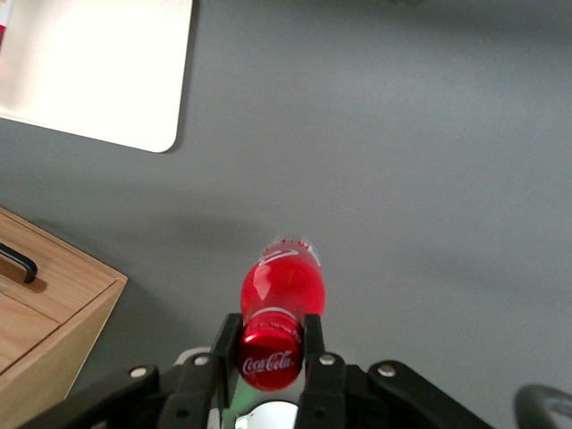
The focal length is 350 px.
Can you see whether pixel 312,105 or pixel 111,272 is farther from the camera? Pixel 111,272
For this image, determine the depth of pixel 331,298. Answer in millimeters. About 638 millimeters
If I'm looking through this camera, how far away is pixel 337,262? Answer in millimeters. About 617 millimeters
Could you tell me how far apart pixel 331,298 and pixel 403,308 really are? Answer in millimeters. About 137 millimeters
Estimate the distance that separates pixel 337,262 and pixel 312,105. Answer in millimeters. About 272 millimeters
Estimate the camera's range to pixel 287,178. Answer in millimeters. About 577 millimeters
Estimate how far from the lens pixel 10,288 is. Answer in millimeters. About 497 millimeters
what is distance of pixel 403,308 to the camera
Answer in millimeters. About 640 millimeters
